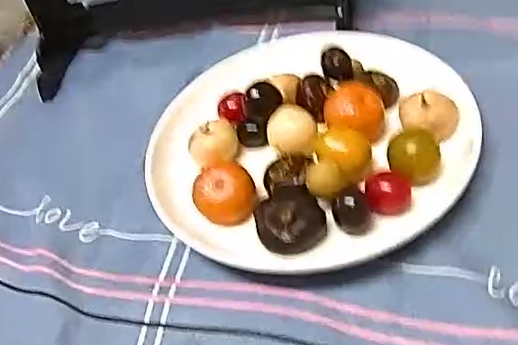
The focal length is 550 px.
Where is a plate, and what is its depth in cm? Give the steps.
Position in the image: (416, 70)
Endpoints: (144, 172), (481, 133)
Apparent size = sqrt((481 - 144)^2 + (172 - 133)^2) = 339 px
True size: about 25.4 cm
Distance = focal length * true size / apparent size = 550 * 25.4 / 339 = 41.2 cm
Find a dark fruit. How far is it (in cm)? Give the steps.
Position in the image: (291, 221)
Endpoints: (261, 241), (318, 202)
Apparent size = sqrt((318 - 261)^2 + (241 - 202)^2) = 69 px
True size: about 4.5 cm
Distance = focal length * true size / apparent size = 550 * 4.5 / 69 = 35.9 cm
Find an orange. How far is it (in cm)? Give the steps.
Position in the image: (351, 106)
Endpoints: (327, 97), (384, 117)
Apparent size = sqrt((384 - 327)^2 + (117 - 97)^2) = 60 px
True size: about 4.5 cm
Distance = focal length * true size / apparent size = 550 * 4.5 / 60 = 41.2 cm
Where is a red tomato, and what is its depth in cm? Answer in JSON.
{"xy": [386, 192], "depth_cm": 36.6}
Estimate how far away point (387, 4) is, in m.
0.548
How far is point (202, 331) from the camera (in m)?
0.357
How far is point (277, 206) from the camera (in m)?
0.372
